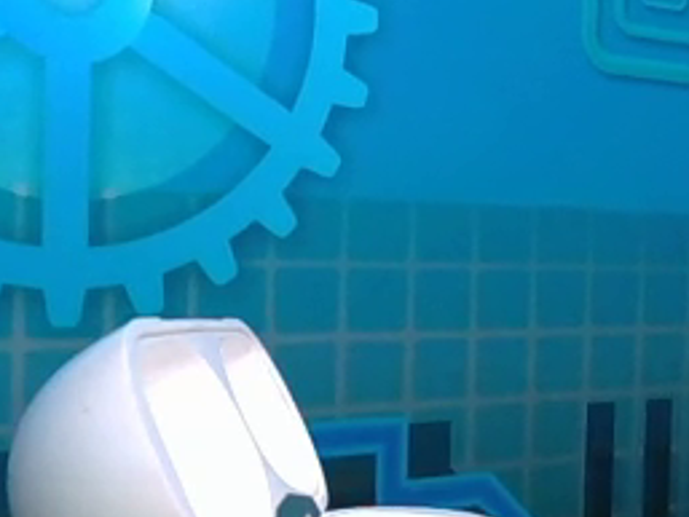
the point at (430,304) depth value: 52.5 centimeters
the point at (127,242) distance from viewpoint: 45.8 centimeters
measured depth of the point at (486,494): 54.4 centimeters
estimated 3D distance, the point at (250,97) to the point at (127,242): 8.7 centimeters
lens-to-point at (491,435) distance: 54.4 centimeters
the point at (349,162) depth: 50.4 centimeters
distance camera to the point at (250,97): 48.1 centimeters
